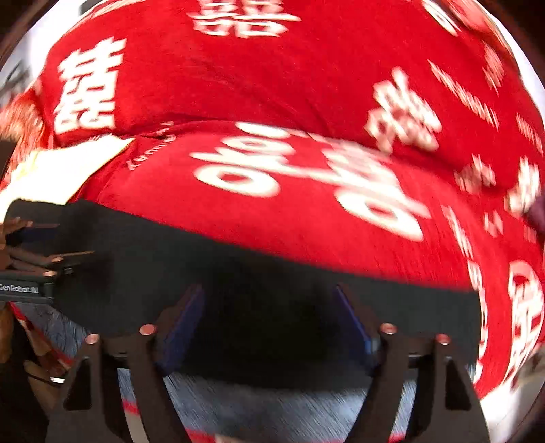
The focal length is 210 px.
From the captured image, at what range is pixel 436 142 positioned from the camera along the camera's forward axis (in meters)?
0.30

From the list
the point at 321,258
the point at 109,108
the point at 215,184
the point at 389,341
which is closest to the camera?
the point at 389,341

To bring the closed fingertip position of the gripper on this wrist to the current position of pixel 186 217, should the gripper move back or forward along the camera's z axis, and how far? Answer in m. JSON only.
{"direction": "forward", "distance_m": 0.093}

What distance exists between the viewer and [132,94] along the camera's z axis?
0.34 meters

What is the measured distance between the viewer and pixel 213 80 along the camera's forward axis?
0.32 meters

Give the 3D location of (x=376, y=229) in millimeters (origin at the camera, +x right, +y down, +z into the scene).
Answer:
(123, 0, 217)

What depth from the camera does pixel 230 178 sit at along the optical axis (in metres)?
0.27

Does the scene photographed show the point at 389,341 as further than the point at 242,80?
No

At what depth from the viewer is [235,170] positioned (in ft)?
0.94

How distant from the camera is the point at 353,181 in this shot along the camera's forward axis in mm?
284

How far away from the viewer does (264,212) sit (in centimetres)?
23.0

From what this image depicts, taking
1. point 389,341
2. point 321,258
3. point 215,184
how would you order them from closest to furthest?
point 389,341 → point 321,258 → point 215,184

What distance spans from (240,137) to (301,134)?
118 mm

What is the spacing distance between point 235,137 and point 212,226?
9.10 inches

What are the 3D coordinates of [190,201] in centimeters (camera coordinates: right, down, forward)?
(-9.5, -3.4, 24.0)

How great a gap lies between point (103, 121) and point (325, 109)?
543 millimetres

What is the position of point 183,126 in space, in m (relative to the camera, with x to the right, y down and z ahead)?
(-0.189, -0.230, 0.397)

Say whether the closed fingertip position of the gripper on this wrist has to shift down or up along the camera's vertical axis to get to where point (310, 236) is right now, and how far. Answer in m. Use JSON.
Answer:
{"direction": "up", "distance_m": 0.030}

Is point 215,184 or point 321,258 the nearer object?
point 321,258

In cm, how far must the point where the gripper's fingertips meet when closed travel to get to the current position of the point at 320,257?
7.8

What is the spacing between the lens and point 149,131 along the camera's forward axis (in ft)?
1.36

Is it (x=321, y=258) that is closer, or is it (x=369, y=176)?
(x=321, y=258)

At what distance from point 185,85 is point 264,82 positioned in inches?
6.54

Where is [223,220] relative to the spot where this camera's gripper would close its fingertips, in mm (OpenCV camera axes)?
(-48, -46, 91)

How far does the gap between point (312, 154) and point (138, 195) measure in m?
0.28

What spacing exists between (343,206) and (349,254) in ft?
0.24

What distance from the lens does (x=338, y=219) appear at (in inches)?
8.86
